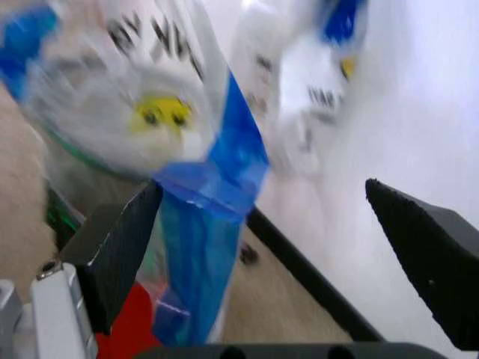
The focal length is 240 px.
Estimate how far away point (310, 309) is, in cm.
53.0
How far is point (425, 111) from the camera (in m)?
0.38
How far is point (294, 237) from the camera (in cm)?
57.1
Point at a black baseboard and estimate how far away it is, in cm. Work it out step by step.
Pixel: (303, 271)
Endpoints: (305, 288), (319, 274)
Size in pixels = sqrt((319 - 305)^2 + (288 - 274)^2) = 20 px
True size: about 4.3 cm
Depth = focal length * true size / size in pixels = 240 * 4.3 / 20 = 51.6 cm
